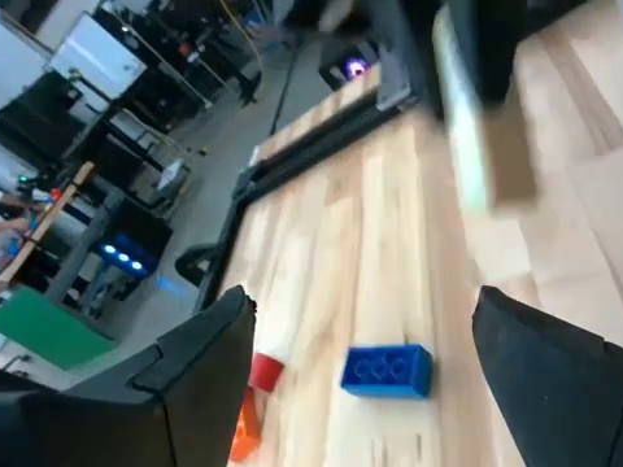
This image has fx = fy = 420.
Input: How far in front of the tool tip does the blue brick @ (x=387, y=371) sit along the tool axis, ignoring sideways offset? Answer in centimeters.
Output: 15.4 cm
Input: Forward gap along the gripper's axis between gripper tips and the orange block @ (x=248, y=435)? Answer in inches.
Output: 7.3 in
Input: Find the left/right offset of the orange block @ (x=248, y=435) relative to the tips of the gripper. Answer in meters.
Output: left by 0.075 m
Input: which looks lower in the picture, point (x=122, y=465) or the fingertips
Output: point (x=122, y=465)
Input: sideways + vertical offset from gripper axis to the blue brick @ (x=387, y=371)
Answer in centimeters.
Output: right by 3.5 cm, then down by 13.8 cm
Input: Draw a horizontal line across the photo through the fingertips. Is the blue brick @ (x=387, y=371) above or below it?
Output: below
